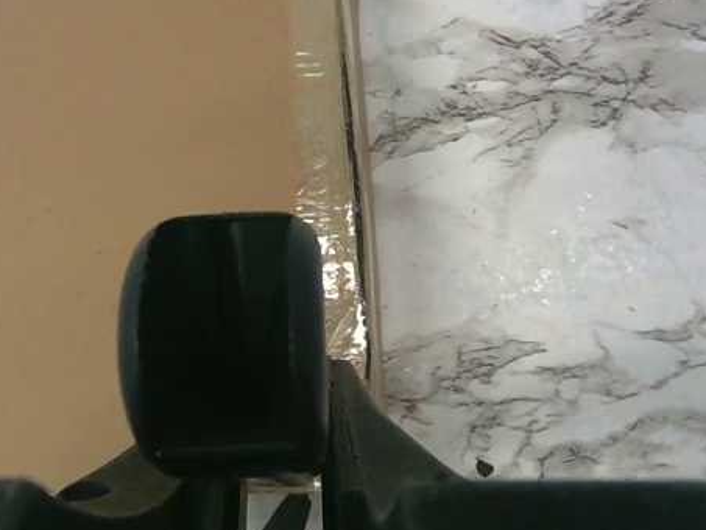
Find the real distance, not the image one, between the spot at pixel column 641, row 290 and the spot at pixel column 370, row 109.
A. 0.30 metres
B. 0.15 metres
=> B. 0.15 metres
Please compute the straight-line distance between the spot at pixel column 558, row 91 and the spot at pixel column 480, row 108.
A. 0.04 metres
B. 0.01 metres
C. 0.02 metres
=> A. 0.04 metres
The spot at pixel column 264, row 61 is how far from the spot at pixel column 127, row 53?
A. 0.07 metres
B. 0.14 metres
C. 0.03 metres
=> A. 0.07 metres
Which is at a greater distance from the camera, the spot at pixel column 370, row 109 or the spot at pixel column 264, row 61?
A. the spot at pixel column 264, row 61
B. the spot at pixel column 370, row 109
=> B. the spot at pixel column 370, row 109
What's the range from the camera to the spot at pixel column 480, row 108?
A. 0.15 metres
B. 0.30 metres
C. 0.08 metres
D. 0.04 metres
=> B. 0.30 metres
Is distance camera to the spot at pixel column 558, row 91 smaller than 0.1 metres?
A. Yes
B. No
=> B. No
